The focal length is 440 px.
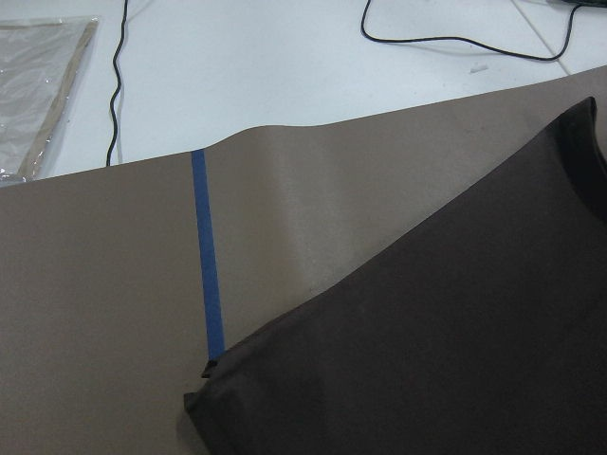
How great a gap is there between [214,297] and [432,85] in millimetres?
375

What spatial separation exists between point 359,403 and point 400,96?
0.373 meters

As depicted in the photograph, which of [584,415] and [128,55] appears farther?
[128,55]

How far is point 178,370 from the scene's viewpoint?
0.255 meters

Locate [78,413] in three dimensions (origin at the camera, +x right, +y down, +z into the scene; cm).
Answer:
(-12.6, 10.3, 24.5)

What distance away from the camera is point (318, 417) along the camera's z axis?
0.235 metres

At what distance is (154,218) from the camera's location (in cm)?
30.9

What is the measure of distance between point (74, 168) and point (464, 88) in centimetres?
44.3

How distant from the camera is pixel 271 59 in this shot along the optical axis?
551mm

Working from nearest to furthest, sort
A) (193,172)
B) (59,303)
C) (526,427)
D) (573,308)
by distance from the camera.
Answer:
(526,427) → (573,308) → (59,303) → (193,172)

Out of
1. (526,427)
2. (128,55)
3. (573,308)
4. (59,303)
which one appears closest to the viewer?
(526,427)

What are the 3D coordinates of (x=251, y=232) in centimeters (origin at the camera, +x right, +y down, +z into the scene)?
(-3.5, 0.2, 29.8)

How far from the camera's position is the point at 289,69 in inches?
21.21

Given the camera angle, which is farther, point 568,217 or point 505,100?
point 505,100

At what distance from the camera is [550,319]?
0.840ft

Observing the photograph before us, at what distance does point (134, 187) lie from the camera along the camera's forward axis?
324 millimetres

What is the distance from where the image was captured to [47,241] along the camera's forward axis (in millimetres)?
305

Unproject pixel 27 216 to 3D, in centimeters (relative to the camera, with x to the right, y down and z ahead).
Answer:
(-19.9, -1.0, 31.7)

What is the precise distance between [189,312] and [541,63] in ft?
1.623

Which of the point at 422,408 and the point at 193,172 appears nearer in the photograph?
the point at 422,408

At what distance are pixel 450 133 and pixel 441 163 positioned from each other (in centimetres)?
3.1

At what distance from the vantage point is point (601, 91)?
0.344m

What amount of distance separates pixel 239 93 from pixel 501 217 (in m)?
0.345
